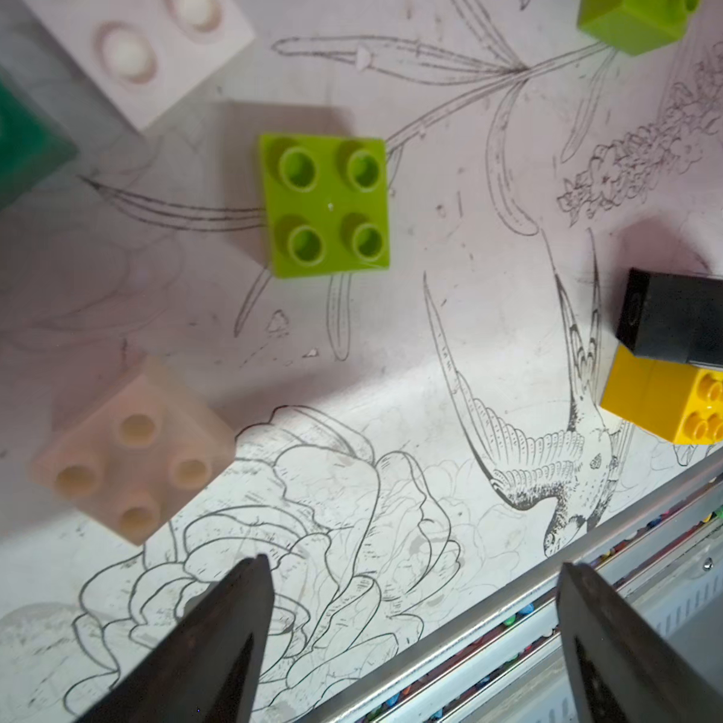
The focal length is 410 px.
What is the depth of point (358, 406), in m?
0.144
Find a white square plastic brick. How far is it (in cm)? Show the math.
Position in the image: (149, 445)
Edges: (91, 408), (181, 507)
Apparent size = sqrt((181 - 91)**2 + (507 - 408)**2) = 134 px
Physical size ~ 3.1 cm
Distance from the camera = focal length * physical size / apparent size = 410 * 3.1 / 134 = 9.5 cm
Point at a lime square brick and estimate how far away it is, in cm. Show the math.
Position in the image: (326, 184)
Edges: (266, 206), (387, 200)
Apparent size = sqrt((387 - 266)**2 + (206 - 200)**2) = 121 px
Physical size ~ 3.1 cm
Distance from the camera = focal length * physical size / apparent size = 410 * 3.1 / 121 = 10.5 cm
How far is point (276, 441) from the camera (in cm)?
13.4
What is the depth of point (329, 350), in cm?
13.4
